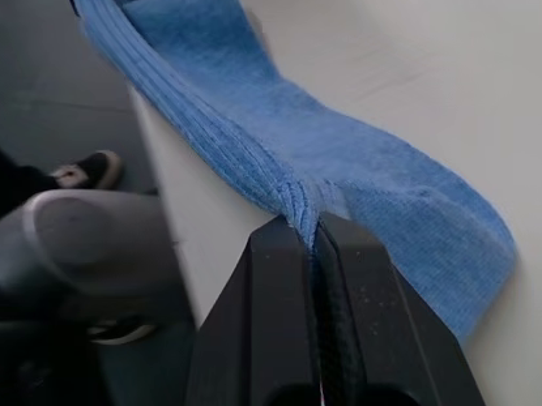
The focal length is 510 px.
For the spot at (307, 133) versus the spot at (284, 324), closer to the camera is the spot at (284, 324).
The spot at (324, 99) is at a depth of 7 in.
The distance from the camera to the spot at (324, 85) minus the distance to the spot at (461, 246) comes out to 2 in.
